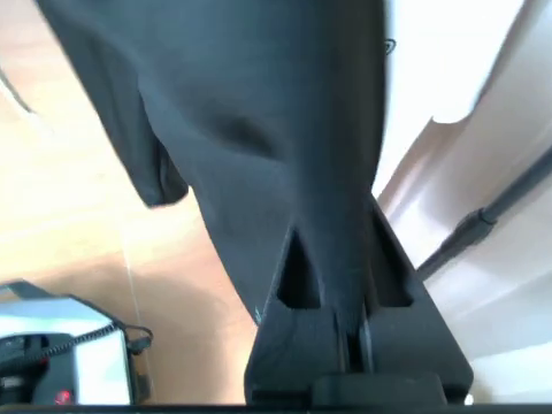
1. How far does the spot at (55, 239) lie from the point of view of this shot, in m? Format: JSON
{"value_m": 1.25}
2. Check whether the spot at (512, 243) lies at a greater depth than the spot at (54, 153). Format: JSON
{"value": false}
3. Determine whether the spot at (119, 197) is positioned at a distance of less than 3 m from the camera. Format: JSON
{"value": true}
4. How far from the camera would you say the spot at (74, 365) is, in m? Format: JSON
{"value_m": 0.84}
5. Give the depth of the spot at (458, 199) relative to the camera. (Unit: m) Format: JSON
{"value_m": 0.89}
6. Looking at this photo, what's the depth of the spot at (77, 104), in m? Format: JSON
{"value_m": 1.55}
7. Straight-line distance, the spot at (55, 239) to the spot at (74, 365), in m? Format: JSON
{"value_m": 0.55}
